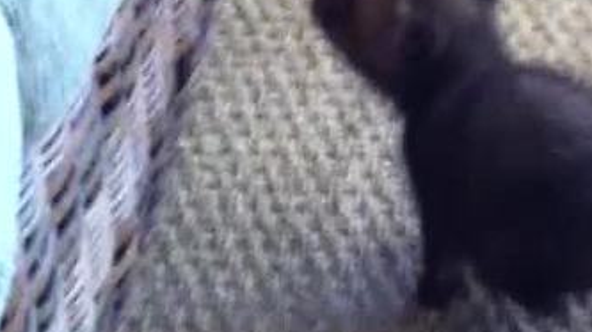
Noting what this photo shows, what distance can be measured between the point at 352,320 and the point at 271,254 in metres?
0.08

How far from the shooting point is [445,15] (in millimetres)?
1166

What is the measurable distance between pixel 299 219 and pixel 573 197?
11.1 inches

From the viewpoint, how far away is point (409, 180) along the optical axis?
3.98 ft

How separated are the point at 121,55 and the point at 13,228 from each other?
30 cm

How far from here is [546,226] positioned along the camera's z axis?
1.10 meters

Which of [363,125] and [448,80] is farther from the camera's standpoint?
[363,125]

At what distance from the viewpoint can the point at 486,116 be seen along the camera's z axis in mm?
1119

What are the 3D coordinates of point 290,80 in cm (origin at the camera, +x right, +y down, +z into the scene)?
(0, -7, 141)

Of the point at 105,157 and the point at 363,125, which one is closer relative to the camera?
the point at 105,157

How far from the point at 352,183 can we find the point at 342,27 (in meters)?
0.16

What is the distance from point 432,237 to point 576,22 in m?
0.35

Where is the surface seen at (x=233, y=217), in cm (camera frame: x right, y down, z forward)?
(-4, 4, 130)

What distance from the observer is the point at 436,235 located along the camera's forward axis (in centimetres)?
118

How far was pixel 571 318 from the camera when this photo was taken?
1.23 meters

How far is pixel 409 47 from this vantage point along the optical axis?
3.83 feet

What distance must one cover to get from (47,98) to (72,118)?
0.10 m

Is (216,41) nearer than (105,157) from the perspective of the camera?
No

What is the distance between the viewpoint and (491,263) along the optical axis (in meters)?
1.16

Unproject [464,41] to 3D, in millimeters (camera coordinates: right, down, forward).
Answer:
(109, -81, 1164)

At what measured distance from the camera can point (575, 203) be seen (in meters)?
1.08
